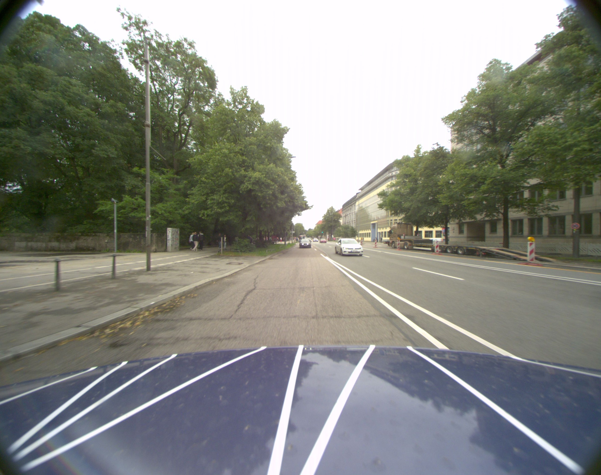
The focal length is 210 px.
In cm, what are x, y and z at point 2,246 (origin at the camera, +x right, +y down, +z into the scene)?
(-2317, 48, 1636)

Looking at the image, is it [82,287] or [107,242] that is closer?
[82,287]

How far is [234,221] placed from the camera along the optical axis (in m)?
17.1

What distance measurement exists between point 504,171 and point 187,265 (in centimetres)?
2265

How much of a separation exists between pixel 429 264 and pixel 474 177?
12582 mm

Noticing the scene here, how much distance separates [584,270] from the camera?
4851 millimetres

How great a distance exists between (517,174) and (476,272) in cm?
1234

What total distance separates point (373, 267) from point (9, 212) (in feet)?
117

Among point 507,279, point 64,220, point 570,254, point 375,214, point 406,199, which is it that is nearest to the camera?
point 570,254

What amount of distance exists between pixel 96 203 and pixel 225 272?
14.5 metres

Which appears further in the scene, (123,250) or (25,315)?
(123,250)

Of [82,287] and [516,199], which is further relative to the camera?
[516,199]

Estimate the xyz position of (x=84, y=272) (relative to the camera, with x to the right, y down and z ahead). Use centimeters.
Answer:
(-900, 135, 872)

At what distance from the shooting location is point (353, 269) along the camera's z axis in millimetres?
10496

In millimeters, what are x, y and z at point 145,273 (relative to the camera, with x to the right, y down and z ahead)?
(-6316, 1343, 8535)

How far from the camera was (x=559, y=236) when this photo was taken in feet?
70.6

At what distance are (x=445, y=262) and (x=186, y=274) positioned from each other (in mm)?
13818

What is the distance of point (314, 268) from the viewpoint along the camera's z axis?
429 inches

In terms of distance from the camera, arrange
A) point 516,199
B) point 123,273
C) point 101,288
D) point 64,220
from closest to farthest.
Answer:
point 101,288 → point 123,273 → point 64,220 → point 516,199

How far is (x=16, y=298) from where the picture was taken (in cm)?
522

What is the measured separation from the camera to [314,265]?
468 inches

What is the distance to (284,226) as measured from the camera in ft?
95.7

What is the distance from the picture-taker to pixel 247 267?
37.2 feet
